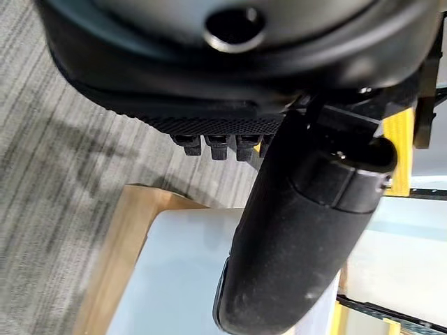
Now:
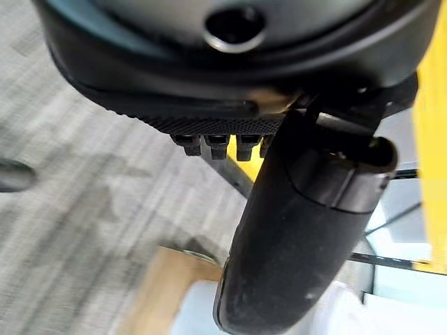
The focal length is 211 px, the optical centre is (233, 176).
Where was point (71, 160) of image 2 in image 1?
[5, 94]
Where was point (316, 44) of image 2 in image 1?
on the gripper
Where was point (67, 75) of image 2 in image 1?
on the gripper
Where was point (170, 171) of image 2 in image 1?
hidden
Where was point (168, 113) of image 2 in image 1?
on the gripper
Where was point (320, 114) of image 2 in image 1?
on the gripper
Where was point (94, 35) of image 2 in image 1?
on the gripper
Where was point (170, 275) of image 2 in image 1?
[138, 209]
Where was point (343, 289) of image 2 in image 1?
hidden
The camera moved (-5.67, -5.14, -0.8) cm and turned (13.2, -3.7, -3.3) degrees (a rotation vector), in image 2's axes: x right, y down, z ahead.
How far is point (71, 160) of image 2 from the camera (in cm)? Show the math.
Same point in image 1: (5, 94)
Lens distortion: too large to triangulate
Depth by eye ≈ 49.0 cm
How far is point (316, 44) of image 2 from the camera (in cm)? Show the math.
Same point in image 1: it moves with the camera, so can't triangulate
Depth by eye ≈ 4.6 cm
